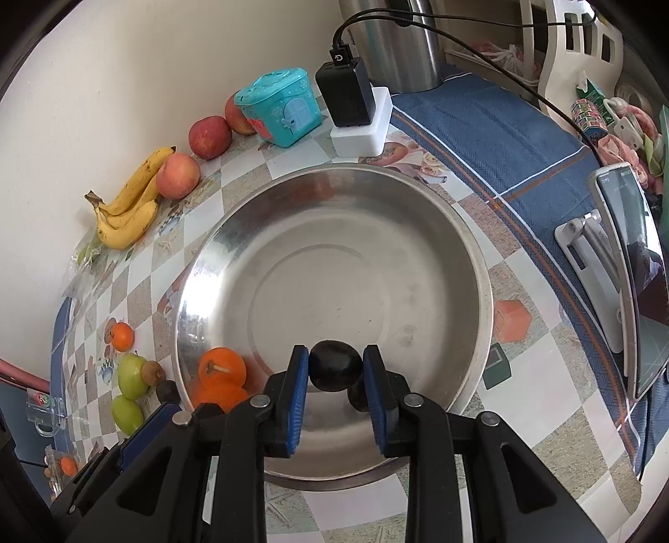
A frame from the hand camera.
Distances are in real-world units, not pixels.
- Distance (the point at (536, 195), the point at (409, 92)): 22.6 centimeters.
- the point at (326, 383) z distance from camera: 11.3 centimeters.
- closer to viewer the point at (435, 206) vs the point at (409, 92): The point at (435, 206).
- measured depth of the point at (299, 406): 8.2 centimeters.
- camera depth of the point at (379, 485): 12.2 centimeters.
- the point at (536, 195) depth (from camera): 15.9 centimeters.
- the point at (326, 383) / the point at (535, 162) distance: 26.6 centimeters.
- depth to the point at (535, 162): 16.9 centimeters.
